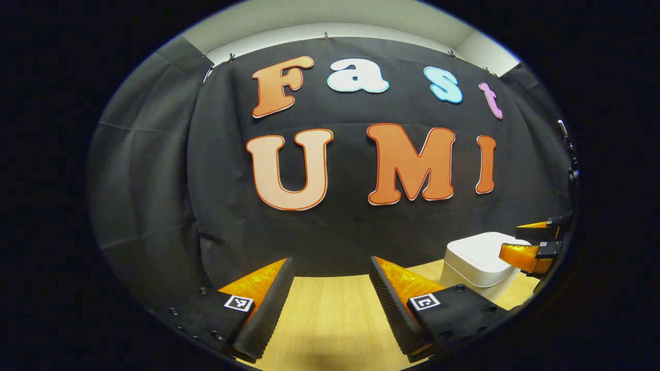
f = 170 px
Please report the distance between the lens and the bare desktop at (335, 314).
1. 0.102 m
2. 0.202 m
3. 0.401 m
3.
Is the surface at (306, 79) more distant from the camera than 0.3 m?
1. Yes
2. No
1.
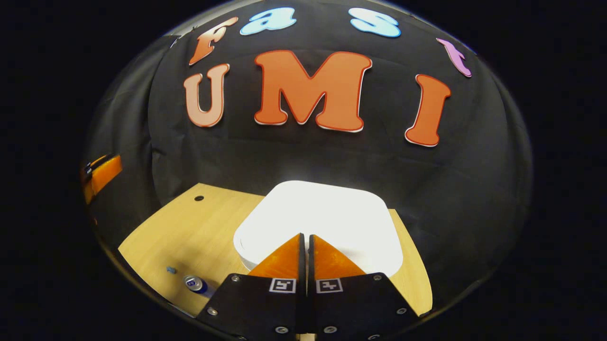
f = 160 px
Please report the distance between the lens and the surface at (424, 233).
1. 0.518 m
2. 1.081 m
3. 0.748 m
1.
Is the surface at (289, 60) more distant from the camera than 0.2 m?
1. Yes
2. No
1.
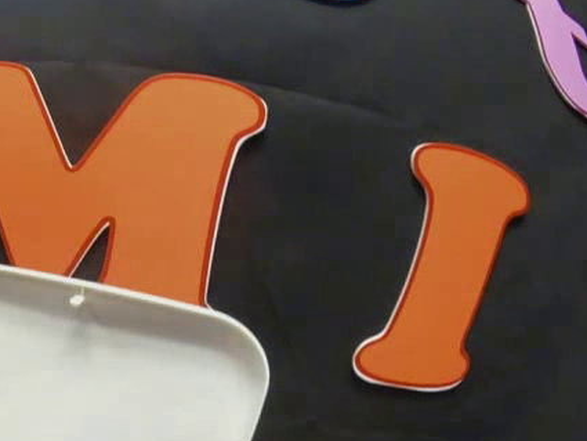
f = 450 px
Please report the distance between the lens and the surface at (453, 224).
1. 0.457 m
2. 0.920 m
1.
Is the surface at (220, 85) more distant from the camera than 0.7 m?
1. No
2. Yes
1.
